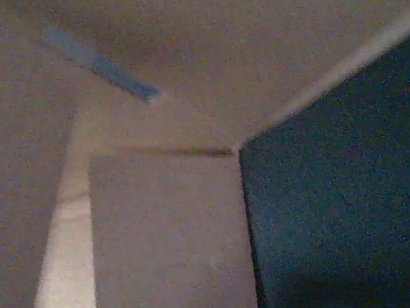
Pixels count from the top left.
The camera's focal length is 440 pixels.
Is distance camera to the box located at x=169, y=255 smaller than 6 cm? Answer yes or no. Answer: no
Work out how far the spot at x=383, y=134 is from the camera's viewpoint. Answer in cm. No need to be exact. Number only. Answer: 10
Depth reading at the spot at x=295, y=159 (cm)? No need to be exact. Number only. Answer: 11
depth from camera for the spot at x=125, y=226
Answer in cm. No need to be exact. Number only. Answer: 11
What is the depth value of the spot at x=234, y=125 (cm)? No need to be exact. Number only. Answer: 12
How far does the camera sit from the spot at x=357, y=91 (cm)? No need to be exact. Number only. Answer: 11
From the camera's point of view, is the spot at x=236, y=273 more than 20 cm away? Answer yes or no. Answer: no
